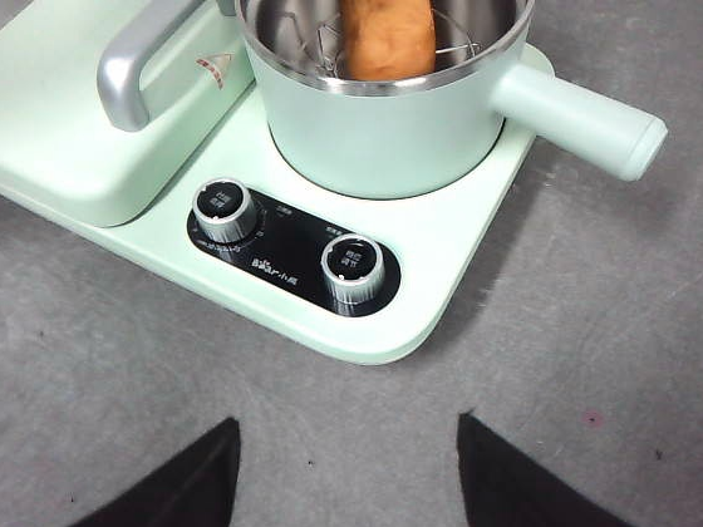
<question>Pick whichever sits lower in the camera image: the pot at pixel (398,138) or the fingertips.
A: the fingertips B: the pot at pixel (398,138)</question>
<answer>A</answer>
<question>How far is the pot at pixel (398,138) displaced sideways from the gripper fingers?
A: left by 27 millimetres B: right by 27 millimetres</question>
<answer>B</answer>
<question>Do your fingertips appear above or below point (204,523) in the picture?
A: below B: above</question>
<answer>B</answer>
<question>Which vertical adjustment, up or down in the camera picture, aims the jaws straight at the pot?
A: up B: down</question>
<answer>A</answer>
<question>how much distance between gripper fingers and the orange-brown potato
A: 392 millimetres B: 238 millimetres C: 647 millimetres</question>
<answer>B</answer>
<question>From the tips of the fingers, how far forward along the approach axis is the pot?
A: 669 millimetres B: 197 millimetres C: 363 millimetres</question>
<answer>B</answer>
